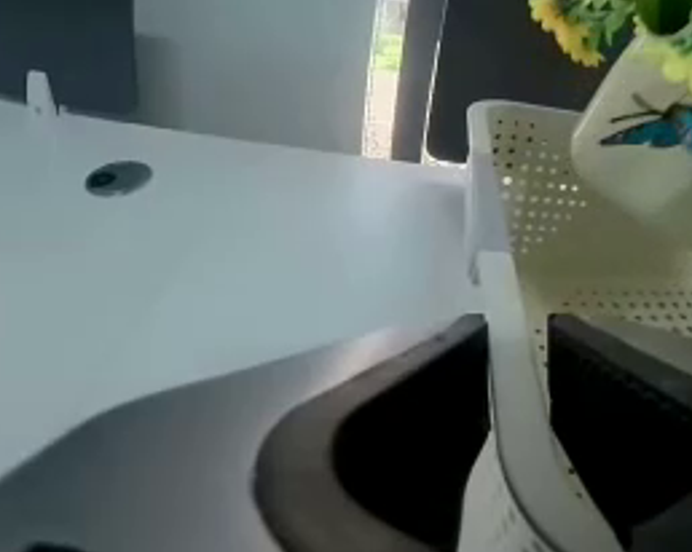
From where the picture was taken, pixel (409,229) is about 36 centimetres away.
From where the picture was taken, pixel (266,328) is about 28 centimetres away.
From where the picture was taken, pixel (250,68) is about 58 centimetres away.
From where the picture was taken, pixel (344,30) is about 51 centimetres away.
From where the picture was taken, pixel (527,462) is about 9 centimetres away.
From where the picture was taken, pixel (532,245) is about 26 centimetres away.
